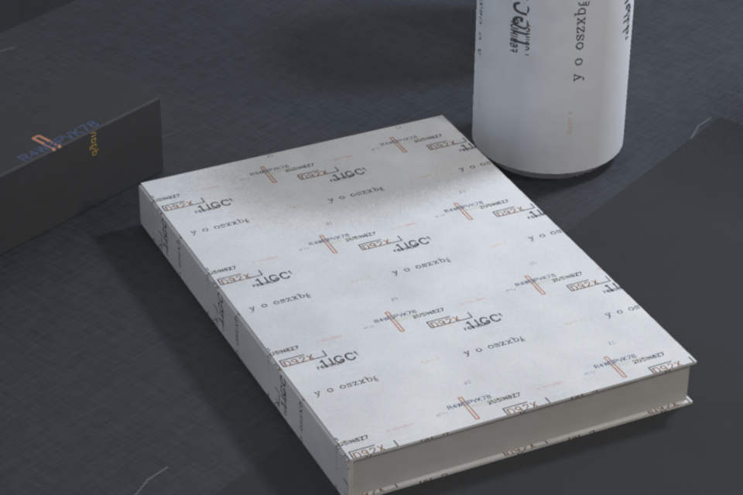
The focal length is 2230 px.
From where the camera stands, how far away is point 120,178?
950 mm

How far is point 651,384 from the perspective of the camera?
0.81 m

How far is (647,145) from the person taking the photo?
39.10 inches

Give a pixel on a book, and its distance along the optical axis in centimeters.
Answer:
(409, 305), 84.6 centimeters

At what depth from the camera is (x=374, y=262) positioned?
0.87 m

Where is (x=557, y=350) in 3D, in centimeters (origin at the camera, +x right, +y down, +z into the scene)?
(6.9, 3.8, 82.1)

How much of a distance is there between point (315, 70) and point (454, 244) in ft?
0.64

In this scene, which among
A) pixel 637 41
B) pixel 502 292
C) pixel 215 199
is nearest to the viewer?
pixel 502 292

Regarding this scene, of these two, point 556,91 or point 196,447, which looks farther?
point 556,91

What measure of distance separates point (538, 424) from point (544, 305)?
6.4 centimetres

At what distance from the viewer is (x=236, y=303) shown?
846mm

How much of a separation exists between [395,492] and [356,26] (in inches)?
14.41

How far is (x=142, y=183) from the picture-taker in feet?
3.02

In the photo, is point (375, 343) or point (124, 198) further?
point (124, 198)

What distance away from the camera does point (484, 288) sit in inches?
33.72

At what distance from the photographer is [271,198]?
0.91m

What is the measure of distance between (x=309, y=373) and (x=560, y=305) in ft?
0.34

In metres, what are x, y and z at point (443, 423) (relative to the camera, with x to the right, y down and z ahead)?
(0.025, 0.062, 0.783)
